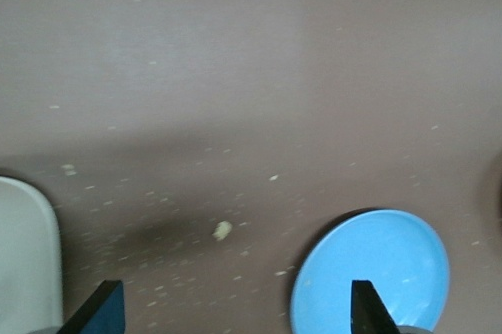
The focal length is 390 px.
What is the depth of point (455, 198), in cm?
48.3
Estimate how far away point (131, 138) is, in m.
0.365
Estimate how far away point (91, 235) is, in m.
0.365
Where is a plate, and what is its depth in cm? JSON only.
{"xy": [385, 247], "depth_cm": 45.3}
